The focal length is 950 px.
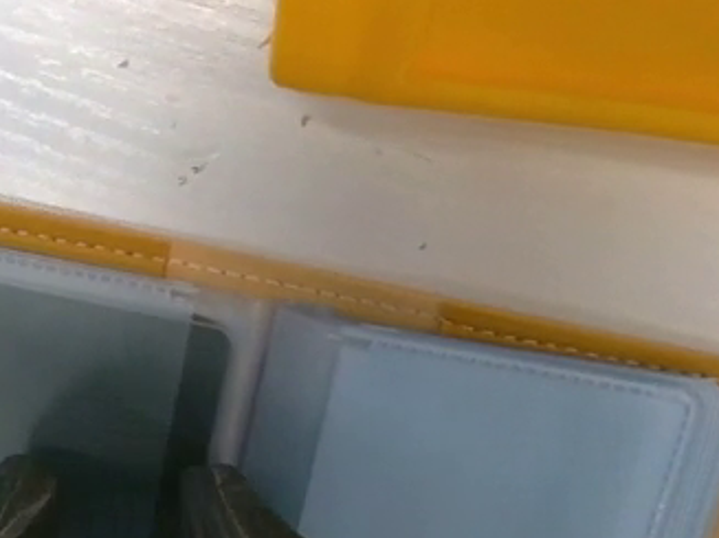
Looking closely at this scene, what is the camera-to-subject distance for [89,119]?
0.144 meters

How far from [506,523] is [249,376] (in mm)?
48

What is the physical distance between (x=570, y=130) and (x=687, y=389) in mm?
44

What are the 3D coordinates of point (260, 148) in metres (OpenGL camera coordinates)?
(-0.015, 0.018, -0.147)

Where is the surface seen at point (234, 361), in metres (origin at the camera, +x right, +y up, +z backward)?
(-0.020, -0.015, -0.151)

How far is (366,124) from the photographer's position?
0.485 ft

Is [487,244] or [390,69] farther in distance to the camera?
[487,244]

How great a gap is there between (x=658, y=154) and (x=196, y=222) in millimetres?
68

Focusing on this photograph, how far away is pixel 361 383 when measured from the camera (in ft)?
0.503

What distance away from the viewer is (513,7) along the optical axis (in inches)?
4.20

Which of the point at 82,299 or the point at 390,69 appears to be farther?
the point at 82,299

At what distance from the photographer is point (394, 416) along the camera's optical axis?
0.507 feet

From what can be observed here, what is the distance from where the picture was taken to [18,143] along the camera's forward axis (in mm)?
143

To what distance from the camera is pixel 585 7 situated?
0.351ft

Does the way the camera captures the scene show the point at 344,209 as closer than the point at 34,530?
No

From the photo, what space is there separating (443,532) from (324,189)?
59 mm

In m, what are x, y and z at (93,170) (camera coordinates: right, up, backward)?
(-0.041, 0.016, -0.145)

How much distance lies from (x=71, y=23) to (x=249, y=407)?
0.215 ft

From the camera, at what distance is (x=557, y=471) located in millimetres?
159

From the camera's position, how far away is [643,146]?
0.152 metres
